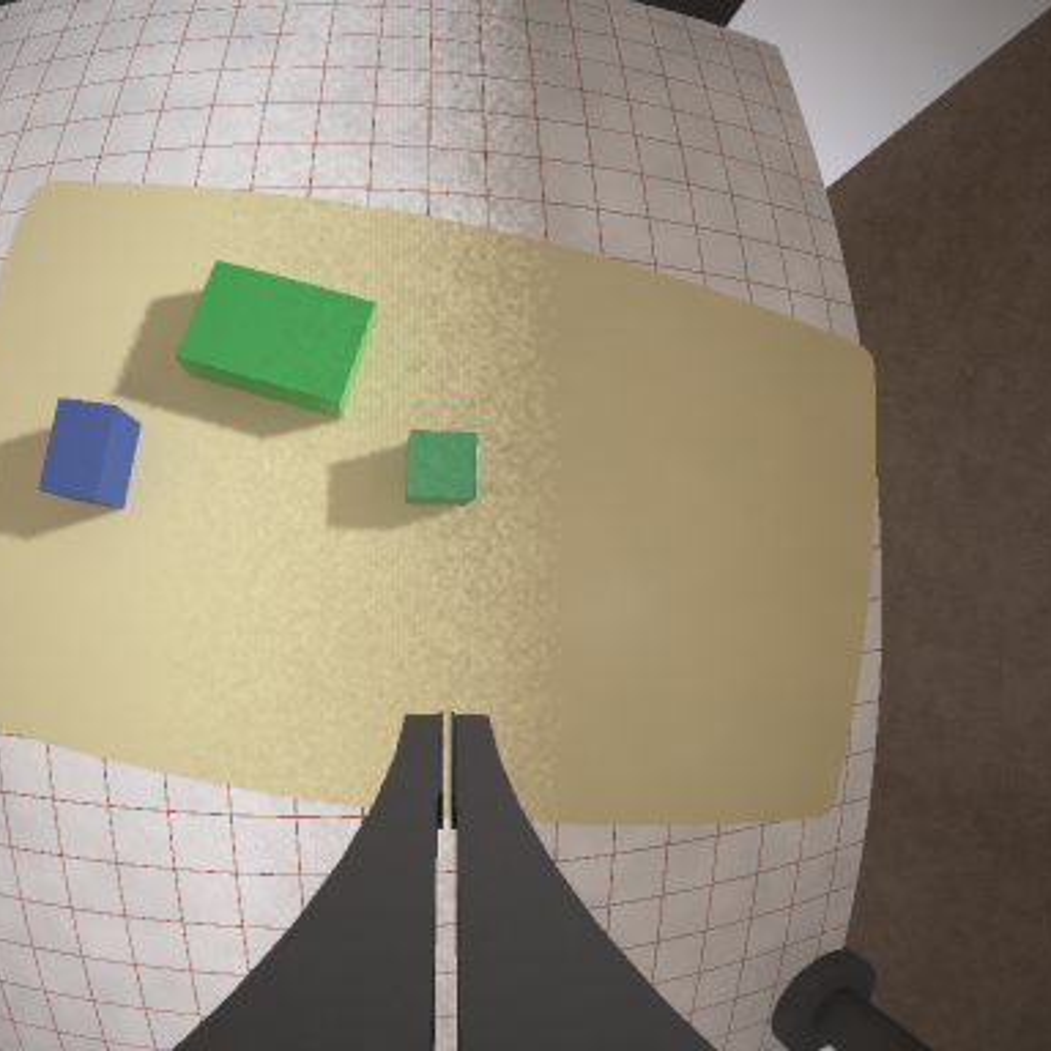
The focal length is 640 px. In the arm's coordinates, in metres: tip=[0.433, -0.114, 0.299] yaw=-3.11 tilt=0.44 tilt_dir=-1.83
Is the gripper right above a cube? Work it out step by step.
Cube: pixel (442, 466)
Going straight down, the gripper lands at: (389, 630)
Error right in the picture ≈ 0.021 m
Error up in the picture ≈ 0.078 m
Picture right, in the arm's axes = (cos(yaw), sin(yaw)) = (cos(-3.11), sin(-3.11)) = (-1.000, -0.032)
Picture up, in the arm's axes = (-sin(yaw), cos(yaw)) = (0.032, -1.000)
Move = error right × picture right + error up × picture up = 0.021 × (-1.000, -0.032) + 0.078 × (0.032, -1.000) = (-0.019, -0.079) m
Goal = tip + move = (0.433, -0.114) + (-0.019, -0.079) = (0.414, -0.193) m
Distance to move = √((-0.019)² + (-0.079)²) = 0.081 m
Lined up (within 0.02 m)? 0.081 ≥ 0.02, so no
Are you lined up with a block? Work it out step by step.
Block: pixel (277, 338)
Going straight down, the gripper lands at: (389, 630)
Error right in the picture ≈ -0.059 m
Error up in the picture ≈ 0.140 m
Picture right, in the arm's axes = (cos(yaw), sin(yaw)) = (cos(-3.11), sin(-3.11)) = (-1.000, -0.032)
Picture up, in the arm's axes = (-sin(yaw), cos(yaw)) = (0.032, -1.000)
Move = error right × picture right + error up × picture up = -0.059 × (-1.000, -0.032) + 0.140 × (0.032, -1.000) = (0.063, -0.138) m
Goal = tip + move = (0.433, -0.114) + (0.063, -0.138) = (0.496, -0.252) m
Distance to move = √(0.063² + (-0.138)²) = 0.152 m
Lined up (within 0.02 m)? 0.152 ≥ 0.02, so no
